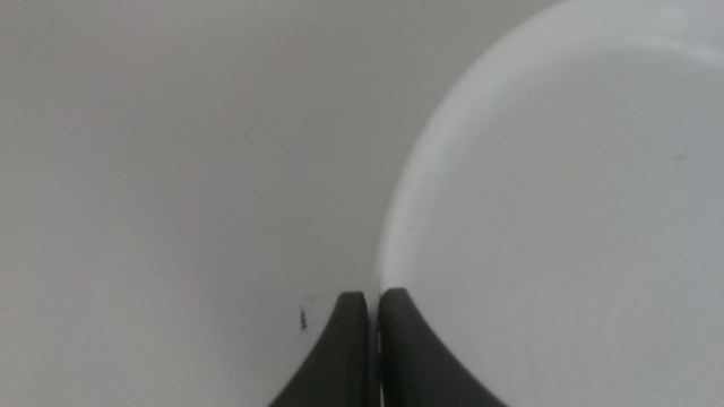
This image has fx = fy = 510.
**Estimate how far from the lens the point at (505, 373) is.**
The camera is 15.3 cm from the point at (505, 373).

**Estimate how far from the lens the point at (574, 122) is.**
The camera is 16.6 cm from the point at (574, 122).

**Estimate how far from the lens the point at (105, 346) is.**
The camera is 14.3 cm from the point at (105, 346).

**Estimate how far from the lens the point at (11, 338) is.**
The camera is 14.0 cm from the point at (11, 338).

